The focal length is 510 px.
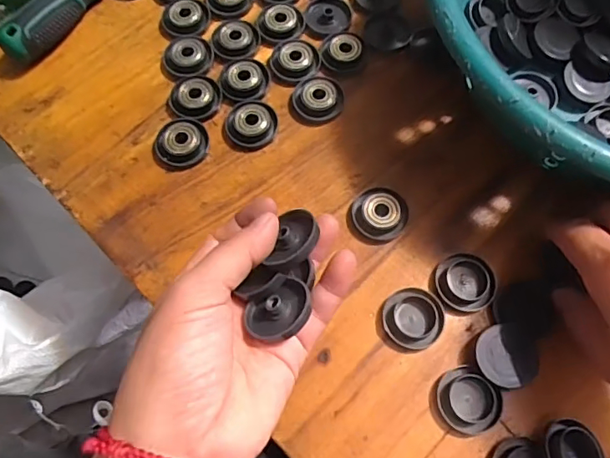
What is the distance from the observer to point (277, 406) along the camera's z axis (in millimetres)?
216

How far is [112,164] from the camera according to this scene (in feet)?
1.033

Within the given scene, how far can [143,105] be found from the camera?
0.330 m

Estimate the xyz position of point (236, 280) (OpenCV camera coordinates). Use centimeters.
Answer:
(-2.9, 2.2, 21.4)

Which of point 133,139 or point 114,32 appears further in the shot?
point 114,32

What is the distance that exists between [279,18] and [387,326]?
0.220 meters

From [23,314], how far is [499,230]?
0.383 meters

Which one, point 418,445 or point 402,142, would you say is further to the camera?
point 402,142

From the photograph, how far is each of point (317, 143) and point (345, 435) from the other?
6.74 inches

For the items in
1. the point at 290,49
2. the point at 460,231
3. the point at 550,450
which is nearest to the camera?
the point at 550,450

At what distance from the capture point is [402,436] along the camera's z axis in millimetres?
260

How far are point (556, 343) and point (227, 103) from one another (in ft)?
0.785

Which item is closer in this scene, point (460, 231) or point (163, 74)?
point (460, 231)

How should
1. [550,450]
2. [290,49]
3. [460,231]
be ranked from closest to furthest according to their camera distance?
[550,450]
[460,231]
[290,49]

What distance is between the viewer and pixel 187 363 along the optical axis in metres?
0.186

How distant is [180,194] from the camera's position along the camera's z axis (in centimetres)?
30.8

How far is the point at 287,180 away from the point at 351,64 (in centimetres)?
9.5

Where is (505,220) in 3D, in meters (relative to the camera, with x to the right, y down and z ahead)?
(0.118, -0.005, 0.300)

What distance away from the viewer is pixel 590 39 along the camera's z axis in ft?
1.100

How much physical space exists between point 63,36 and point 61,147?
0.281 ft

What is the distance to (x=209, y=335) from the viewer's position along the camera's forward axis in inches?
7.61

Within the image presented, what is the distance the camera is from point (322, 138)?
321 mm

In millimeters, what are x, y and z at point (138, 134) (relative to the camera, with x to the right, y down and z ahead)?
(-106, -60, 324)
